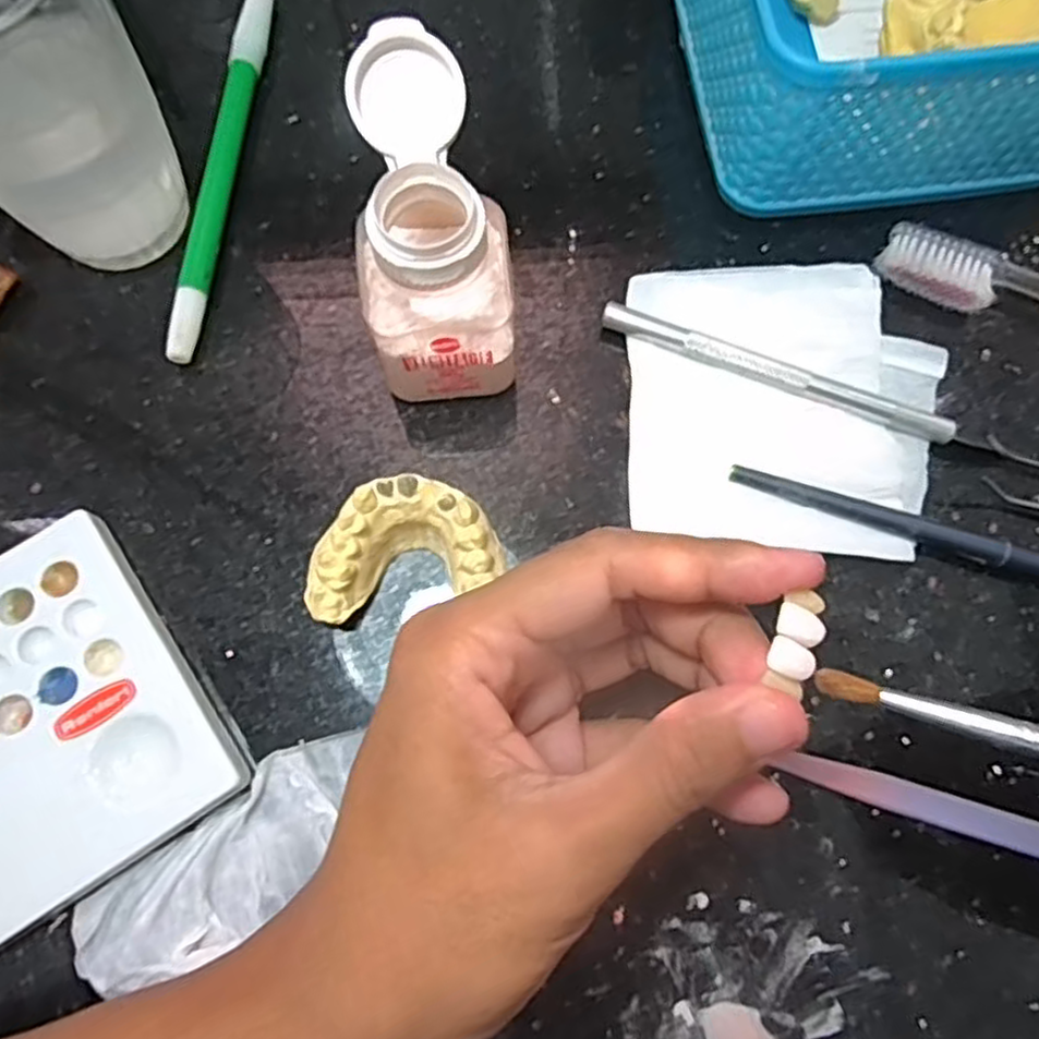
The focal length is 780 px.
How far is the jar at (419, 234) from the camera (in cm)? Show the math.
Opposite edges: (409, 17), (448, 400)
Actual span ≈ 10.9 cm
Span in the image = sqrt((448 - 409)^2 + (400 - 17)^2) = 385 px
Depth = focal length * actual span / span in the image = 780 * 10.9 / 385 = 22.1 cm
